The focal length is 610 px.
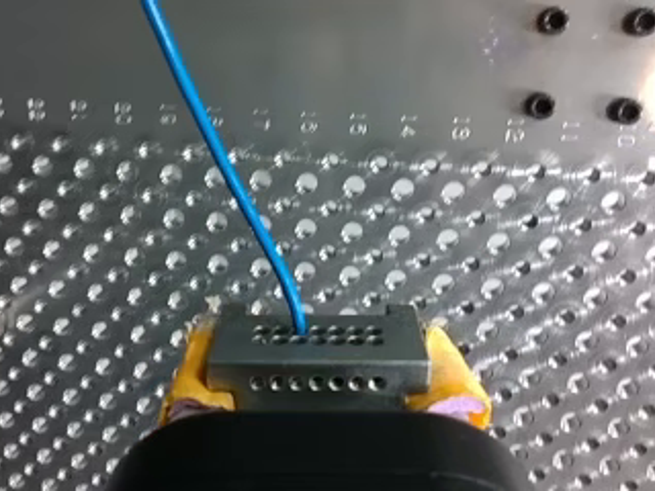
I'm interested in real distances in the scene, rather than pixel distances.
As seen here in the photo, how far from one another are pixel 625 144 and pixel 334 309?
0.132m

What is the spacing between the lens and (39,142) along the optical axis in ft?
0.886

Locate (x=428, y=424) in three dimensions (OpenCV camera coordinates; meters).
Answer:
(0.013, 0.024, 0.081)

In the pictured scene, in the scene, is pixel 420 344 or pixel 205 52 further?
pixel 205 52

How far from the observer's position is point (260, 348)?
11.4 centimetres

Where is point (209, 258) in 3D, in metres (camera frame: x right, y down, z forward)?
(-0.053, 0.006, 0.276)

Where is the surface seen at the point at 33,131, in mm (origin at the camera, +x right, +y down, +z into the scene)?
(-129, -50, 269)

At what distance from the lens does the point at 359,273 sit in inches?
10.52

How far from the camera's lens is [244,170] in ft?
0.854

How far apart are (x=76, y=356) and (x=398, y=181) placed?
0.181m

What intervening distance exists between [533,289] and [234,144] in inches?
5.43

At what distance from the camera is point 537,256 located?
254mm

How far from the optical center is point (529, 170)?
0.244 metres

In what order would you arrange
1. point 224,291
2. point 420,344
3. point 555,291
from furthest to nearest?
point 224,291
point 555,291
point 420,344

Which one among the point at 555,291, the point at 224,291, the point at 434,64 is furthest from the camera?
the point at 224,291

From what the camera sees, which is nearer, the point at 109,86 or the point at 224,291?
the point at 109,86

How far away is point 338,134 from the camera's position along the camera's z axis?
9.83 inches

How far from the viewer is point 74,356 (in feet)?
0.995

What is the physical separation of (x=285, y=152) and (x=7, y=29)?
0.127 metres

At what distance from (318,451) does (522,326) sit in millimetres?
205

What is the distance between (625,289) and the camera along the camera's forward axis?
253 millimetres

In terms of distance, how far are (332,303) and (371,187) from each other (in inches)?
2.20
